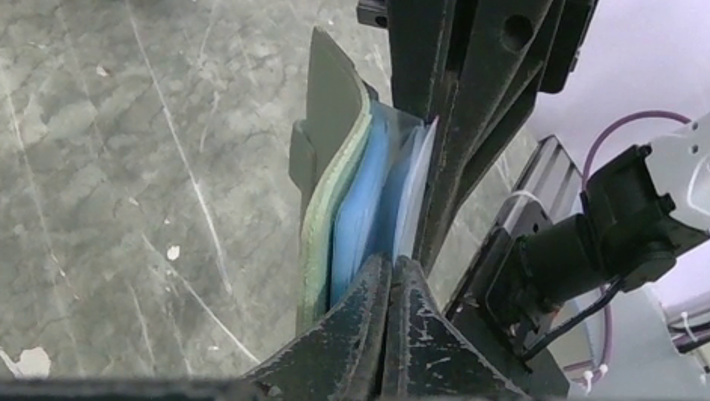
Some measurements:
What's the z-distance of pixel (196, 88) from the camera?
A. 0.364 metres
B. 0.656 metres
A
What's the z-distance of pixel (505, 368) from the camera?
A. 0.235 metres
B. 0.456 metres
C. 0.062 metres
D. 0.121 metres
B
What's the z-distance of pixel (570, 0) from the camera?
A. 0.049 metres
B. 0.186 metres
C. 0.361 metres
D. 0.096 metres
B
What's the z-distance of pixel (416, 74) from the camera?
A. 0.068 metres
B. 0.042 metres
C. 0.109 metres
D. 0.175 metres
D
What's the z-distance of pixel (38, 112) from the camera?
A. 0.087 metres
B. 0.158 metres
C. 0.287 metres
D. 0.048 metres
C
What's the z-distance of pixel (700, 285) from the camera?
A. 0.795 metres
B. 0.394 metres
A
